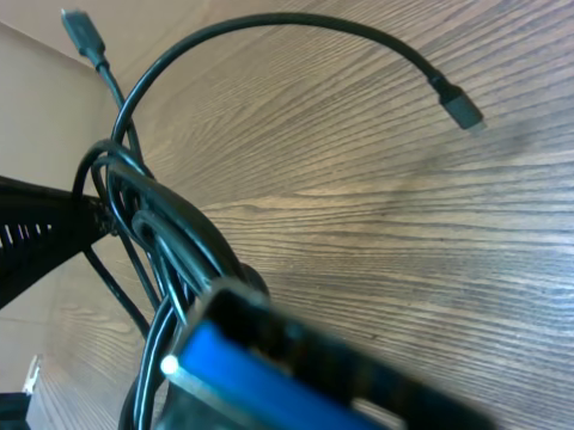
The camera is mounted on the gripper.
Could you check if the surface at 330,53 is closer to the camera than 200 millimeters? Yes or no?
no
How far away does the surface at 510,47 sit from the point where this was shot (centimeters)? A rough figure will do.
approx. 24 centimeters
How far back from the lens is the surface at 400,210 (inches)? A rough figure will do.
approx. 11 inches
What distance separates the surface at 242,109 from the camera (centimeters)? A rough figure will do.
approx. 46 centimeters
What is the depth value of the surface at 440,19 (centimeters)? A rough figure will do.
approx. 29 centimeters
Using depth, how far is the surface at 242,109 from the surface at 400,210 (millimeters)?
approx. 259 millimeters
